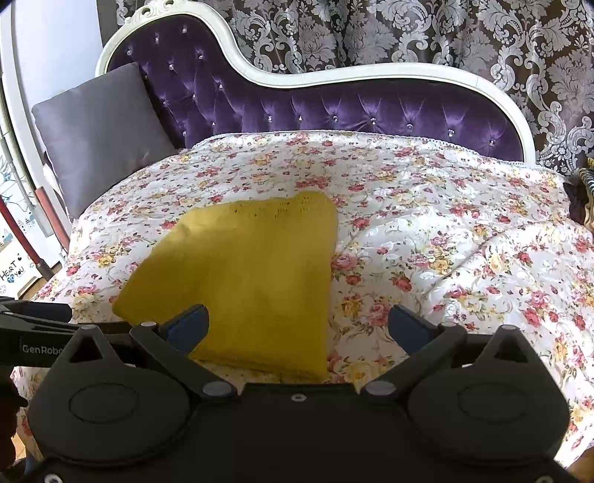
In this image, the depth of the tufted purple backrest at pixel [334, 108] is roughly 621 mm.
From the lens, the patterned curtain at pixel [408, 33] is about 455 mm away.
The camera is separated from the point at [286, 135] by 656 mm.
The point at [365, 40] has a depth from the camera of 518 mm.
Comparing the point at [205, 77] and the point at [131, 375], the more distant object is the point at [205, 77].
